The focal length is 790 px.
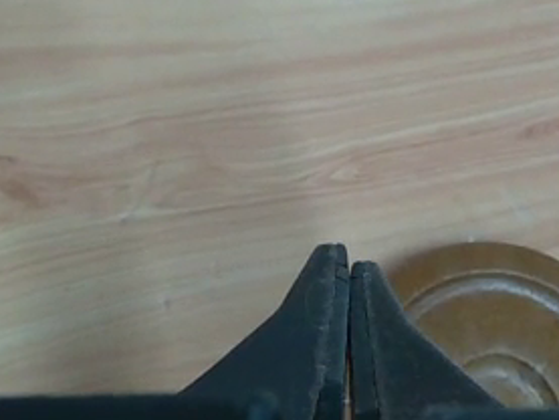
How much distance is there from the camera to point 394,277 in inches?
9.32

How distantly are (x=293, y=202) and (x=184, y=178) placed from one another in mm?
34

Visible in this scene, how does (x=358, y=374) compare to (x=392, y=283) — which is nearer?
(x=358, y=374)

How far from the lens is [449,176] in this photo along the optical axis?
0.26 m

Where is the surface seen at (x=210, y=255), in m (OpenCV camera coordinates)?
(-0.020, 0.013, 0.239)

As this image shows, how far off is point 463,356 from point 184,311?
8.3 cm

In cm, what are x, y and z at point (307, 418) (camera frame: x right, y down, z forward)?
(0.3, 1.9, 7.3)

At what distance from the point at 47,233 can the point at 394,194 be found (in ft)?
0.35

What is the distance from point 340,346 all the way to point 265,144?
160mm

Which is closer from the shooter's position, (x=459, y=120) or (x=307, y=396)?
(x=307, y=396)

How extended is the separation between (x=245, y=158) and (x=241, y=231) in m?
0.02

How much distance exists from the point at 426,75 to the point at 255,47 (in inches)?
2.40

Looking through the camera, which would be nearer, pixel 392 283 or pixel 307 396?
pixel 307 396

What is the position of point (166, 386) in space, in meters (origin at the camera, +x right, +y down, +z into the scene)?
(-0.031, 0.049, 0.226)

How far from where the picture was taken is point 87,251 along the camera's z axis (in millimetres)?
233

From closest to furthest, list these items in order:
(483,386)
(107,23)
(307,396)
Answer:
(307,396), (483,386), (107,23)

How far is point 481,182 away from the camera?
263mm

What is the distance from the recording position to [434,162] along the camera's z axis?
0.862 feet

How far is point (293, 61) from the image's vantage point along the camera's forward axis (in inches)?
10.44

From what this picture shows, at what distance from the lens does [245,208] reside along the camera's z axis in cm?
24.6

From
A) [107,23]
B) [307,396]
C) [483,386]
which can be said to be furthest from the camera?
[107,23]

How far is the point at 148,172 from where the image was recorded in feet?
0.80

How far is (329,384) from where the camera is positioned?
3.35 inches
